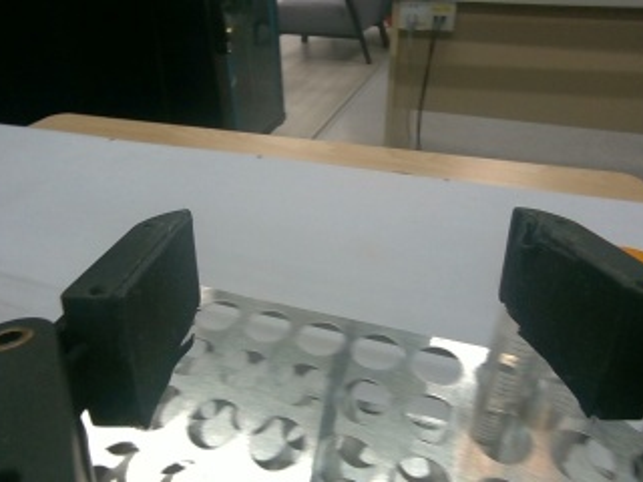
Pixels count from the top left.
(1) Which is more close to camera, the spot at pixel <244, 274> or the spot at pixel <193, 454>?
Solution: Between the spot at pixel <244, 274> and the spot at pixel <193, 454>, the one more in the foreground is the spot at pixel <193, 454>.
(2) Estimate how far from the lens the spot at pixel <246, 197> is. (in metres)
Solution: The spot at pixel <246, 197> appears at a camera distance of 0.42 metres.
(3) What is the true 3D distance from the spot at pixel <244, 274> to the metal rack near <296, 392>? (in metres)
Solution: The straight-line distance between the spot at pixel <244, 274> and the metal rack near <296, 392> is 0.18 metres.
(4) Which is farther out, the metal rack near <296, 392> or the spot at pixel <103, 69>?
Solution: Checking the metal rack near <296, 392> against the spot at pixel <103, 69>, the farther from the camera turns out to be the spot at pixel <103, 69>.
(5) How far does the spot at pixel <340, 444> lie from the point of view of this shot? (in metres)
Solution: The spot at pixel <340, 444> lies at roughly 0.14 metres from the camera.
